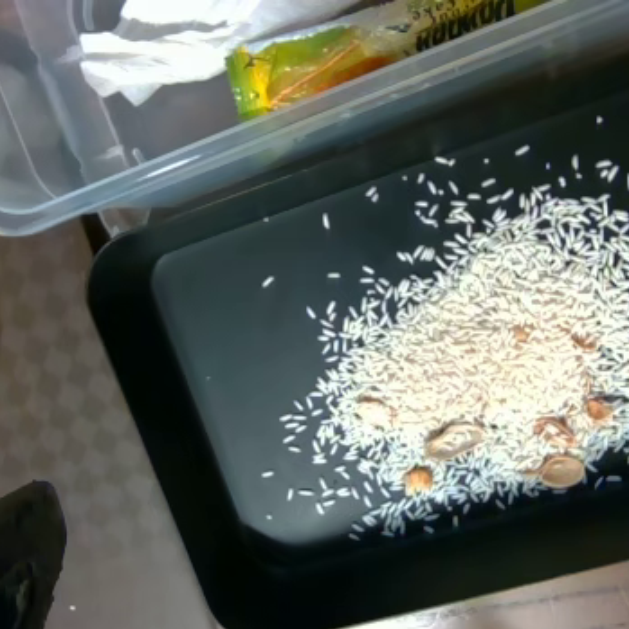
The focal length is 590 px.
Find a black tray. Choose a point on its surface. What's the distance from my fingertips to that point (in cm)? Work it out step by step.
Where the fingertips would meet: at (343, 536), depth ≈ 9.5 cm
Black tray: at (296, 583), depth ≈ 28.6 cm
Ahead = object depth − fingertip depth = 28.6 − 9.5 = 19.1 cm
Right of the fingertips ≈ -2.3 cm
Down from the fingertips ≈ 9.3 cm
Distance = √(ahead² + right² + down²) = √(19.1² + (-2.3)² + 9.3²) = 21.4 cm
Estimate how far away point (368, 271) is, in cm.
26.2
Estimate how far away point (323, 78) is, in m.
0.231
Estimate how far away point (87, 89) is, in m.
0.257
